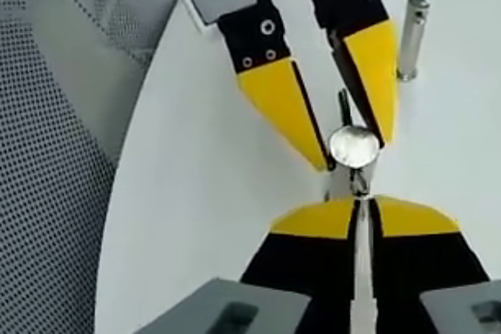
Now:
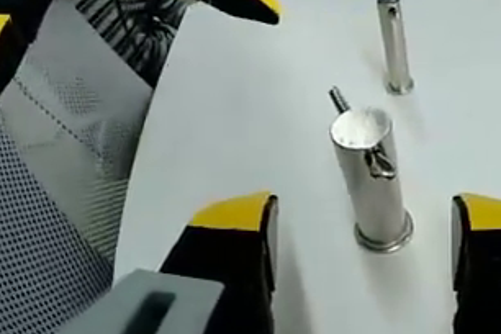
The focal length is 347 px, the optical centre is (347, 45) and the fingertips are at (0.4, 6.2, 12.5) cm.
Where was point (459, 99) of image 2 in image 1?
[450, 106]
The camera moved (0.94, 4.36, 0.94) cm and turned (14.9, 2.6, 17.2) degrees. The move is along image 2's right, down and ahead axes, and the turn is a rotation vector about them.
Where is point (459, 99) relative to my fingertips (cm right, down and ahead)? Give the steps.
Match in image 1: (450, 106)
Lens distortion: small
Corrected for the turn = (450, 106) rotated by (-14.9, -2.6, -17.2) degrees = (468, 169)
Parallax in y = 169 - 99 = 70 px
Pixels from centre = 169 - 45 = 124 px
Depth = (focal length * move down - pixels from centre * move ahead) / parallax = (347 * 4.36 - 124 * 0.94) / 70 = (1512.92 - 116.56) / 70 = 1396.36 / 70 = 19.9 cm
Right of the camera ~ 6.7 cm
Down from the camera ~ 3.2 cm
Offset = (right, down, depth) - fingertips = (6.7, 3.2, 19.9) - (0.4, 6.2, 12.5) = (6.3, -3.0, 7.4) cm
If I closed now, would that point be between the fingertips? no
